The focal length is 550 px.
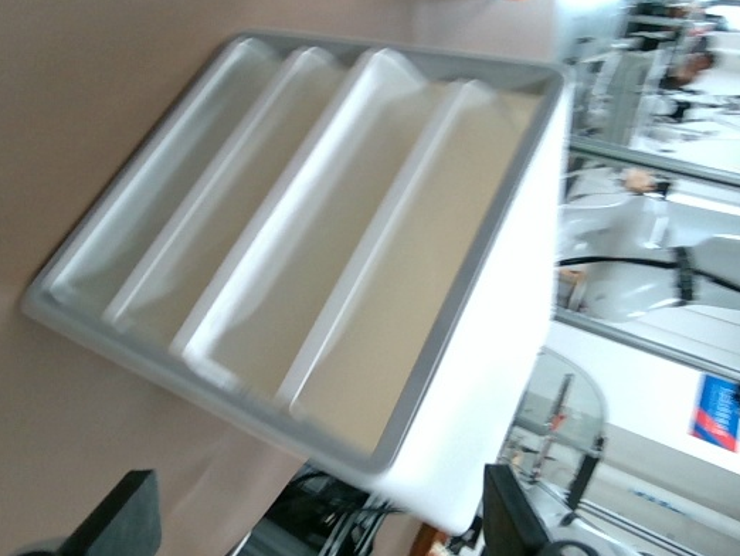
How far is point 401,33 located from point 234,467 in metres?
0.608

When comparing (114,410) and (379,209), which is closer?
(379,209)

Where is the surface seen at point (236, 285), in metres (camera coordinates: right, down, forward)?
(-0.081, 0.005, 0.331)

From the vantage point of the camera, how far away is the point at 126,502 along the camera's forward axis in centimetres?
13.0

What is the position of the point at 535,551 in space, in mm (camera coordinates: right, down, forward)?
(34, 56, 113)

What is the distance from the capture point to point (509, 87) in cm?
36.9

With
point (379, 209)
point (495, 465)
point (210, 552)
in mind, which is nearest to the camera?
point (495, 465)

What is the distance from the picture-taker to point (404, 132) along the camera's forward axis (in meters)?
0.392

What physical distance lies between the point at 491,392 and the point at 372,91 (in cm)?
24.1

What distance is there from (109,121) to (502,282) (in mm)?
301

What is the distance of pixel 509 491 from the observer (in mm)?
134

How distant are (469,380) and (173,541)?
1.516 ft

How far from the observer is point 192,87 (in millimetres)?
448

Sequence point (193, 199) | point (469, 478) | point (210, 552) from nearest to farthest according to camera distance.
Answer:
point (193, 199)
point (469, 478)
point (210, 552)

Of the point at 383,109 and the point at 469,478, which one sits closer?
the point at 383,109

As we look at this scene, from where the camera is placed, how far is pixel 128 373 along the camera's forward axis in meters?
0.485

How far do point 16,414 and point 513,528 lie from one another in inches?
16.09

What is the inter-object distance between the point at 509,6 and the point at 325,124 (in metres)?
0.874

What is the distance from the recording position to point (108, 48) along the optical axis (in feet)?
1.233

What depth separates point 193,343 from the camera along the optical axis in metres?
0.319

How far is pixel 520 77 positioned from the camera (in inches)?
14.24

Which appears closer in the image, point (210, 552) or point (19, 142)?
point (19, 142)

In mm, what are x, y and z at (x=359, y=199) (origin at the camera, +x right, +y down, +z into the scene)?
(-7, -52, 365)
